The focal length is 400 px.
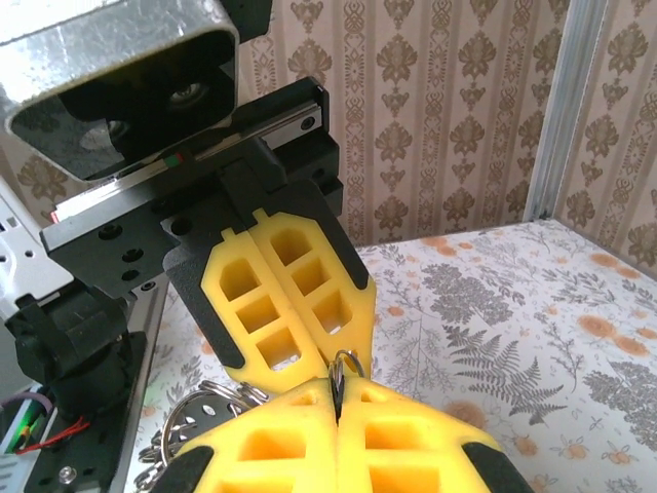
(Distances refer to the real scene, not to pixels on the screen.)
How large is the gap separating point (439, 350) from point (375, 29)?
481mm

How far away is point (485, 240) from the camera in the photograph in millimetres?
702

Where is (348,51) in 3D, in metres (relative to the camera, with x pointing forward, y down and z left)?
(0.619, -0.302, -0.026)

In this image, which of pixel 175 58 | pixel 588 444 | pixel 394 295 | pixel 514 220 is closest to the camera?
pixel 175 58

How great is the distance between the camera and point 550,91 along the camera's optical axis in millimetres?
724

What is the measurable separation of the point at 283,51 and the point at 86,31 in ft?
1.952

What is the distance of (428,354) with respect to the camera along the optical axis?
47.3cm

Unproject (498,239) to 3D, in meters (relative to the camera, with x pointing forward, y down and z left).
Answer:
(0.704, -0.011, -0.294)

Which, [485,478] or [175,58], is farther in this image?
[175,58]

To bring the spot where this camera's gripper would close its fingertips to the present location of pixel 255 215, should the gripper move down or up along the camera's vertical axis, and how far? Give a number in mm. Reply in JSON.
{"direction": "up", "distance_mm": 45}

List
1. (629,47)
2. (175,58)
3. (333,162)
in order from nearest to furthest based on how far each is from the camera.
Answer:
(175,58), (333,162), (629,47)

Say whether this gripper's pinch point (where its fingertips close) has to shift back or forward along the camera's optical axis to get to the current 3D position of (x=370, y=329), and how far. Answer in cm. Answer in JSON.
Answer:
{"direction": "forward", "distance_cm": 2.8}

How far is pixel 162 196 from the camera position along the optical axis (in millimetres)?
119

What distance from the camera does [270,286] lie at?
0.385ft

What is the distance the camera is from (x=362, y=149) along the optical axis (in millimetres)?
701

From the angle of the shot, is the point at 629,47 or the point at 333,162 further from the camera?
the point at 629,47

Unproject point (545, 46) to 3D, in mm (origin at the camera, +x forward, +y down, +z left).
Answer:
(683, -344, -369)

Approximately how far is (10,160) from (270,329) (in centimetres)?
66.7

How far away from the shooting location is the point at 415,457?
0.202 ft

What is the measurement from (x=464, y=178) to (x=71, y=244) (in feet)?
2.463

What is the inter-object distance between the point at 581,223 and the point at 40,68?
2.840 ft

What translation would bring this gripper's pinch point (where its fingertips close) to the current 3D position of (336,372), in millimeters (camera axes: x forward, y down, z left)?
(15, -2, 0)

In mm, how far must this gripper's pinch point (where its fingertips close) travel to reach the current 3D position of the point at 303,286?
41

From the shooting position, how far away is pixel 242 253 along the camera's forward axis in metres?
0.119

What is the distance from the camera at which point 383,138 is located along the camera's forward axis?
699 millimetres

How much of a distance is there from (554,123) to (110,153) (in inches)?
32.33

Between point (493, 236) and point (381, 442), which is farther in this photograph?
point (493, 236)
